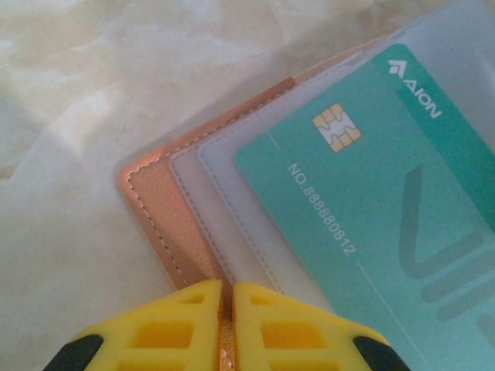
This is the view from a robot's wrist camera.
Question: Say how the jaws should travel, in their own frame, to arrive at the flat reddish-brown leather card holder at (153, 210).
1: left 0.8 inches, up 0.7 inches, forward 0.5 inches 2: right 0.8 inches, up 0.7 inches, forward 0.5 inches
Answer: 1

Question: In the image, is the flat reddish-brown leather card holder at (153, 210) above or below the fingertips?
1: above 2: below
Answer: 1

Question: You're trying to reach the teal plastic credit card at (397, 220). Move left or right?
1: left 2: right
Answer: 2

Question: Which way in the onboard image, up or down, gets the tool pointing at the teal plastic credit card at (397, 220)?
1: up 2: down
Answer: 1

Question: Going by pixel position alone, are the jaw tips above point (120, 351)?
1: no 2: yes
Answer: 2

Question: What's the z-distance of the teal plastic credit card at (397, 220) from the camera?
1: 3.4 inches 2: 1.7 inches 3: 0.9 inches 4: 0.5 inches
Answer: 1

